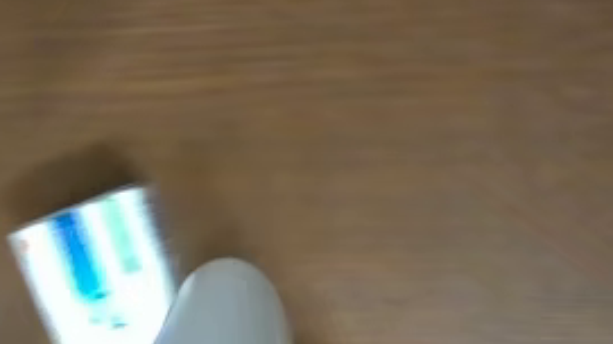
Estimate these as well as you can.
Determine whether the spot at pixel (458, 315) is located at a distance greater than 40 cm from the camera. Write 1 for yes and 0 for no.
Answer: 0
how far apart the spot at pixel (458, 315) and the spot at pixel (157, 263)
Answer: roughly 12.4 cm
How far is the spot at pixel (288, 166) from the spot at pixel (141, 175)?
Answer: roughly 6.1 cm
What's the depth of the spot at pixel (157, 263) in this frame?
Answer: roughly 27.7 cm
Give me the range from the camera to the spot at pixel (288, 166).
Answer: roughly 30.3 cm
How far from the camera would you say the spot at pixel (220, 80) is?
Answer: roughly 30.1 cm
